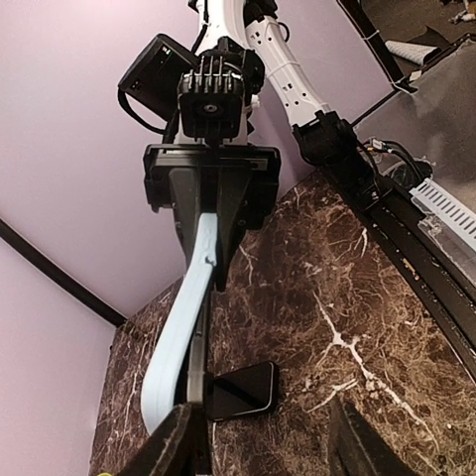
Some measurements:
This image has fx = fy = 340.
Q: Robot self-check: advance 120 millimetres in gripper direction; still short of the phone @ (244, 392)? Write 1 for yes and 0 for no.
A: 1
Q: The phone @ (244, 392), left or right of the fingertips, and how much?
A: Left by 18 millimetres
